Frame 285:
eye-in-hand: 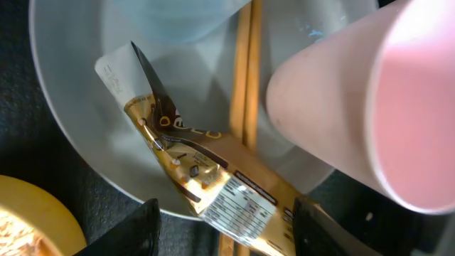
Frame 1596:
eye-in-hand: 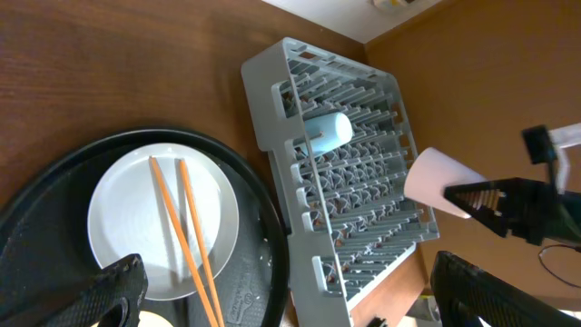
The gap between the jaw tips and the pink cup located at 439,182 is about 35.0 cm.
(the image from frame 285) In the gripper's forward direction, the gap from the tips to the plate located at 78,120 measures 3.3 cm.
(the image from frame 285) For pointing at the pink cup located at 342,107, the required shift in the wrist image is up.
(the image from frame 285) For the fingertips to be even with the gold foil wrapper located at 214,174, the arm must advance 1.2 cm.
